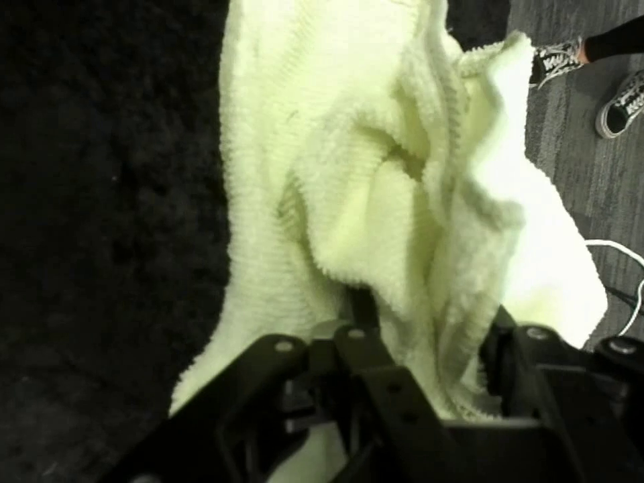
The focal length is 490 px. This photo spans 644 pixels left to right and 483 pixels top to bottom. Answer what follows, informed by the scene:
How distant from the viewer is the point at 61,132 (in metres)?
0.152

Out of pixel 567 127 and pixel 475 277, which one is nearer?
pixel 475 277

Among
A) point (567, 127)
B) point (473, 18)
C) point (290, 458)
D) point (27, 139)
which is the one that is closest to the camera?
point (290, 458)

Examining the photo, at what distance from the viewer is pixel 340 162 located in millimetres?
160

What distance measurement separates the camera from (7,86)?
0.146 meters

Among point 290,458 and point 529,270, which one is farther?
point 529,270

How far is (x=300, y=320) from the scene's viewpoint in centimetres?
16.1

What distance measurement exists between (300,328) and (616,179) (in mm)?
1536

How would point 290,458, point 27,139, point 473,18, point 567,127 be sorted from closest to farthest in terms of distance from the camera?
point 290,458 → point 27,139 → point 473,18 → point 567,127

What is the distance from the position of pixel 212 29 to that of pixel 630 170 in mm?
1587

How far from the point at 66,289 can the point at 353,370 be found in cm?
10.1

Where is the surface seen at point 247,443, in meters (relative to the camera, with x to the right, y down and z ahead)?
(-0.015, 0.039, 0.096)

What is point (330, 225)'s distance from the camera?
0.157 metres

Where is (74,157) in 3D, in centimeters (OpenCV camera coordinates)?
(-7.7, -2.6, 15.4)

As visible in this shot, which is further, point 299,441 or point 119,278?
point 119,278

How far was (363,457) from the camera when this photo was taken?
0.287ft

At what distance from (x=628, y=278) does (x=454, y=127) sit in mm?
1588

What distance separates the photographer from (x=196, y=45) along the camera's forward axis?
0.542 ft

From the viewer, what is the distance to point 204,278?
172mm

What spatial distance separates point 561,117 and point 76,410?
1.431m

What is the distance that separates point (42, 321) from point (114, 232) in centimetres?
3.4

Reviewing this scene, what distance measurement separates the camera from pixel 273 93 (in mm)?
166

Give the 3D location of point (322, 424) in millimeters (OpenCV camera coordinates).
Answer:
(0, 45, 121)
